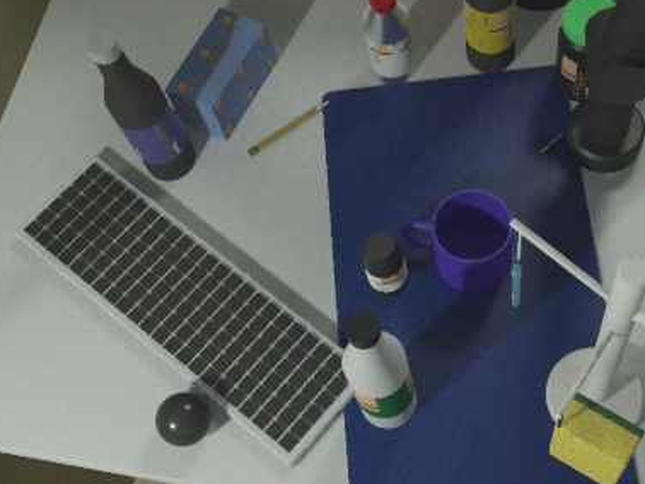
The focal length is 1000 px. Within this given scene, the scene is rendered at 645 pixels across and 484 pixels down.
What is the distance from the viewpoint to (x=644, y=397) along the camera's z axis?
0.999 metres

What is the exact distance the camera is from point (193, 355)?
3.595 feet

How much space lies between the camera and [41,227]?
3.915 ft

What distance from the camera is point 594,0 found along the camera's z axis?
1080mm

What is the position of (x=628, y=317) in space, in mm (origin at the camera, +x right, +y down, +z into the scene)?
(244, 60, 773)

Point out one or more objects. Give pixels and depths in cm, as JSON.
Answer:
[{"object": "bottle", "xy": [388, 36], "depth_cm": 113.9}]

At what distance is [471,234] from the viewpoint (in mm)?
1117

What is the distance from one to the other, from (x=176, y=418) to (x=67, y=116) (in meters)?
0.445

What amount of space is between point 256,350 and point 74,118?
400 millimetres

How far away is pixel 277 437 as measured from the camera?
104.1 centimetres

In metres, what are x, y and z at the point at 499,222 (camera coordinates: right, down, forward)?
(0.194, -0.022, 1.087)

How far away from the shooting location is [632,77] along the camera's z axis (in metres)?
0.964

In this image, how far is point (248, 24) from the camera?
47.45 inches
